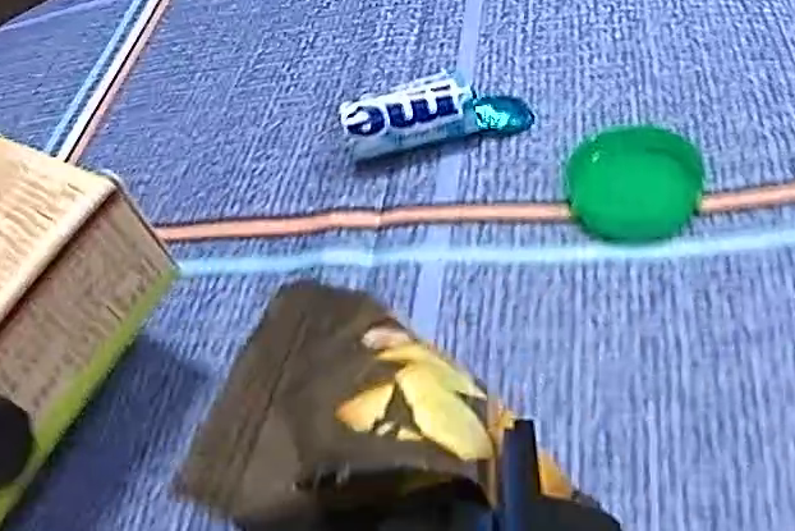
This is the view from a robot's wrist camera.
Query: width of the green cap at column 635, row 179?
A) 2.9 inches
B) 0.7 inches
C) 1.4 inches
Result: C) 1.4 inches
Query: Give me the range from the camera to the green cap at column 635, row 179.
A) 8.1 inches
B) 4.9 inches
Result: A) 8.1 inches
